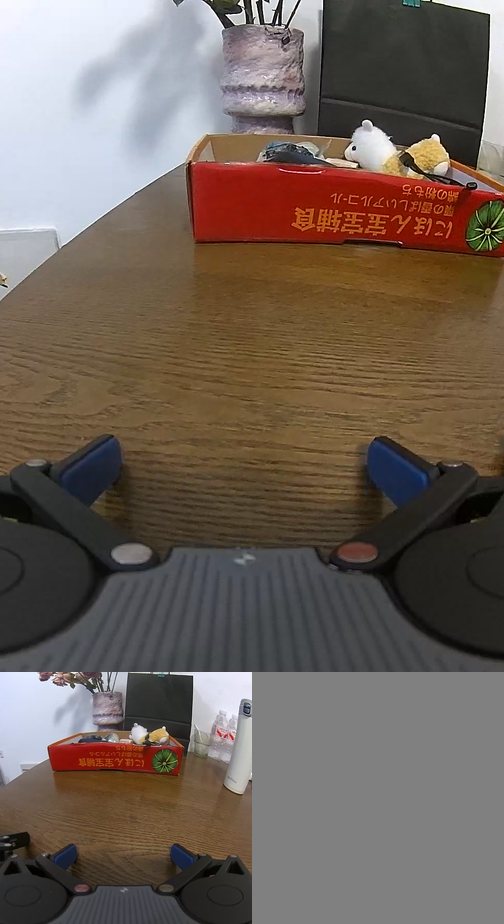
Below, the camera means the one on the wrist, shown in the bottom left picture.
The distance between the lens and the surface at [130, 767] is 32.0 cm.
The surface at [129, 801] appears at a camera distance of 23.2 cm.
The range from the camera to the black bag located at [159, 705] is 43.5 cm.
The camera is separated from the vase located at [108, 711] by 48.6 cm.
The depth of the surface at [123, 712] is 53.4 cm.
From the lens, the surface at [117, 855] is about 14.5 cm away.
